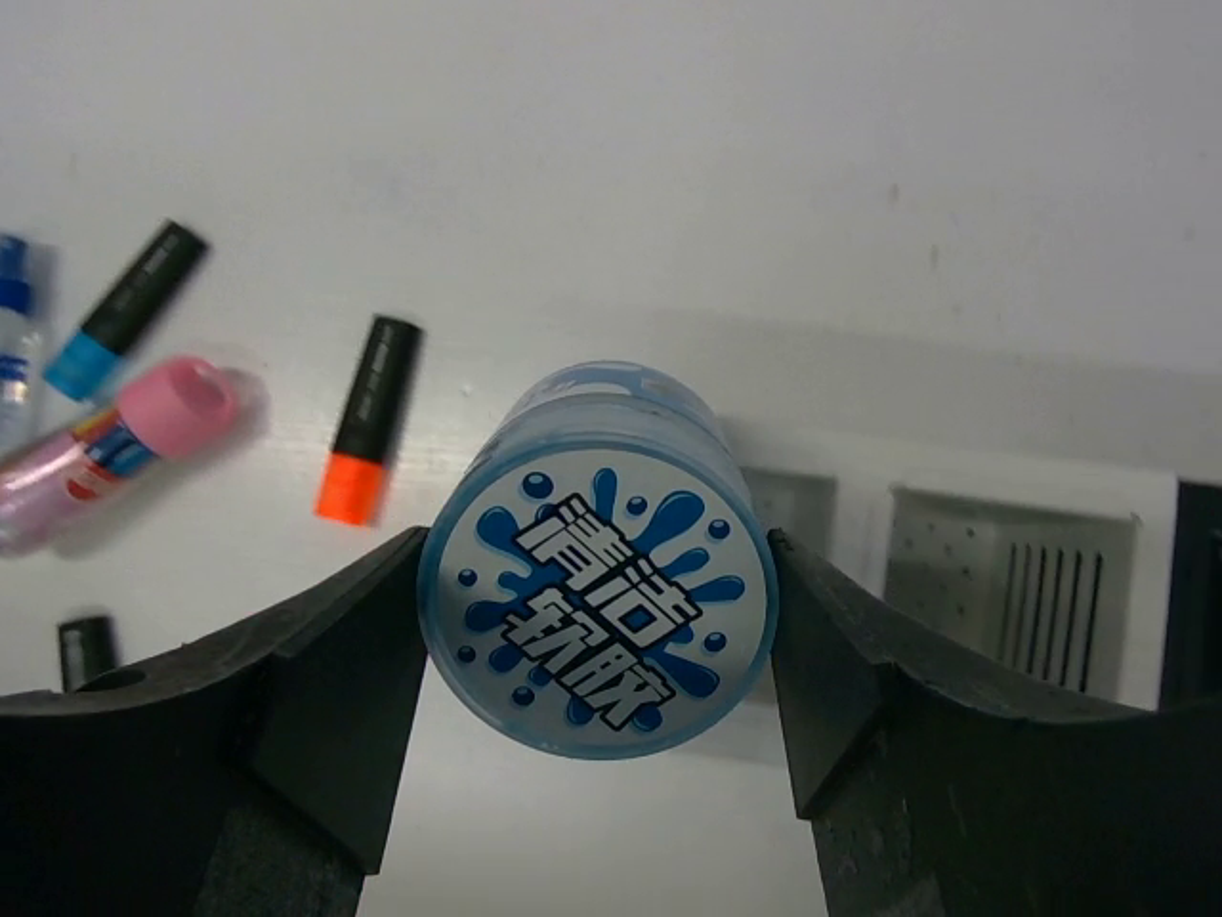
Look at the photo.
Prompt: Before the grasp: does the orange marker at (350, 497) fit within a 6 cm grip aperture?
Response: Yes

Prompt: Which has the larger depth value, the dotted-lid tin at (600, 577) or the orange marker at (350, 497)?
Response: That's the orange marker.

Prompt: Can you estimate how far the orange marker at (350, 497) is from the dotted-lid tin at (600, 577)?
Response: ~270 mm

